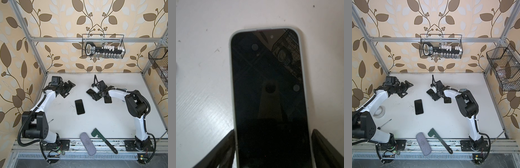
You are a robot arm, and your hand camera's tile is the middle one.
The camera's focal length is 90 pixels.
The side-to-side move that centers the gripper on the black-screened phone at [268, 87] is 4 mm left.
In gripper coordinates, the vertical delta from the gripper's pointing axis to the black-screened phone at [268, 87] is 38 mm up.
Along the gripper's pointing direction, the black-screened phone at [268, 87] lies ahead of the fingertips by 24 mm.
